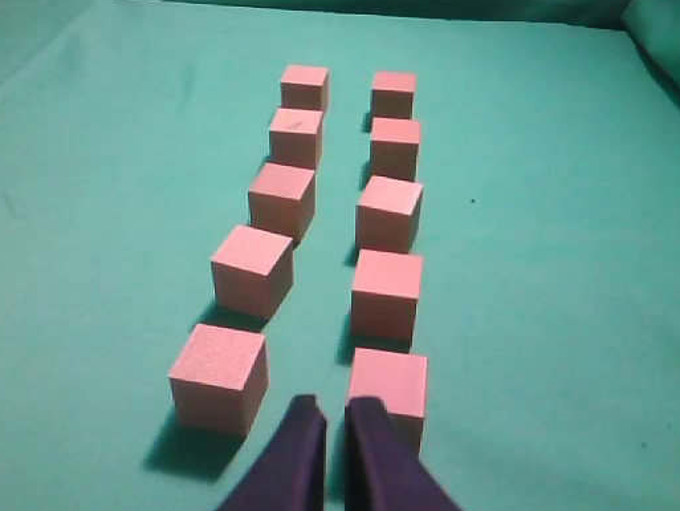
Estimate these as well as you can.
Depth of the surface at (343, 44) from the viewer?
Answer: 23.4 inches
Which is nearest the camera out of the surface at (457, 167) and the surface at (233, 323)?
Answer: The surface at (233, 323)
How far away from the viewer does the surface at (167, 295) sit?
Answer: 12.8 inches
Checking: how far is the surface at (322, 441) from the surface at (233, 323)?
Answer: 8.3 inches
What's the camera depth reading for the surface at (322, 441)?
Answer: 4.2 inches
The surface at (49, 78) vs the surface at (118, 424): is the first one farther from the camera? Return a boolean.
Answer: True
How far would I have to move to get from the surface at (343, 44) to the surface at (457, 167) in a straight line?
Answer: 8.8 inches
